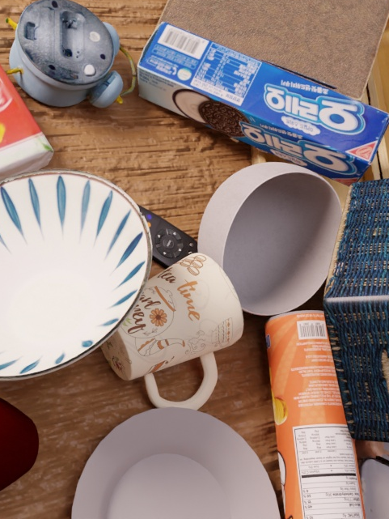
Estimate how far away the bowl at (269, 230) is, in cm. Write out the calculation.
Endpoints: (269, 162), (269, 316)
Actual size ≈ 13.5 cm
Size in the image = 316 − 162 = 154 px
Focal length ≈ 740 px
Distance from the camera = focal length × actual size / size in the image = 740 × 13.5 / 154 = 64.9 cm
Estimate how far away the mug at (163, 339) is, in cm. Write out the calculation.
Endpoints: (209, 257), (123, 379)
Actual size ≈ 12.0 cm
Size in the image = √((209 − 123)² + (379 − 257)²) = 149 px
Distance from the camera = focal length × actual size / size in the image = 740 × 12.0 / 149 = 59.6 cm
